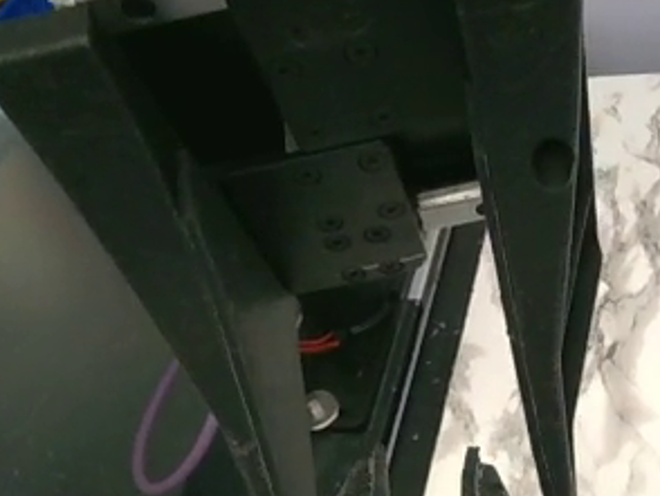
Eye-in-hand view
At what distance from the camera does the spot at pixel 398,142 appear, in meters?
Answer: roughly 0.190 meters
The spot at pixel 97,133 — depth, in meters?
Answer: roughly 0.163 meters
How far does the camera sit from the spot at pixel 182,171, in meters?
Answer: roughly 0.172 meters
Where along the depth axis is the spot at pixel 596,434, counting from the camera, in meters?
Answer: roughly 0.501 meters
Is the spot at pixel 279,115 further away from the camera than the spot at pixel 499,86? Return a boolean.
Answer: true
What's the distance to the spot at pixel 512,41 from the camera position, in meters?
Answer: roughly 0.148 meters
